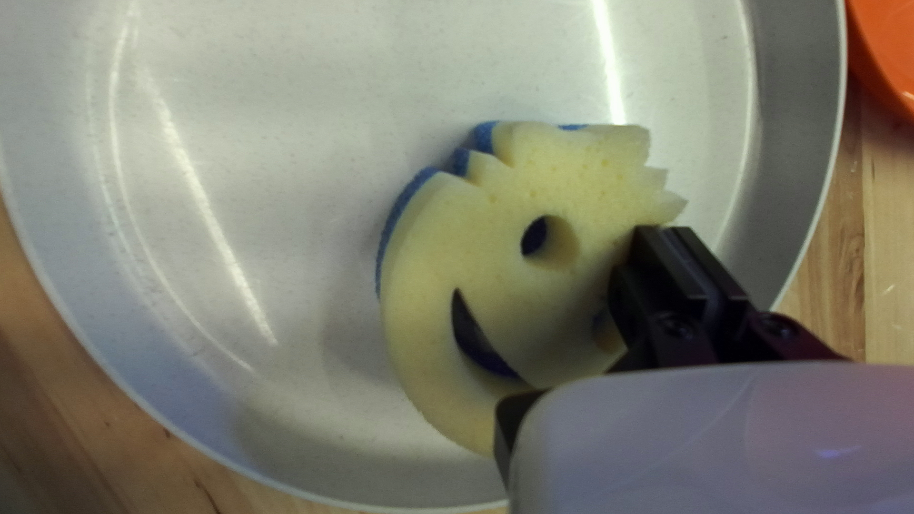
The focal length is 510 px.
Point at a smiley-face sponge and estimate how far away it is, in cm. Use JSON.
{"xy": [506, 236], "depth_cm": 14.1}
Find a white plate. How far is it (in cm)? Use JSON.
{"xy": [223, 125], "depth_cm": 15.0}
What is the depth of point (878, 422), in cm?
7.0
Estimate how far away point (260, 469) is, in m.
0.172
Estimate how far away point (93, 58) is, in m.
0.133
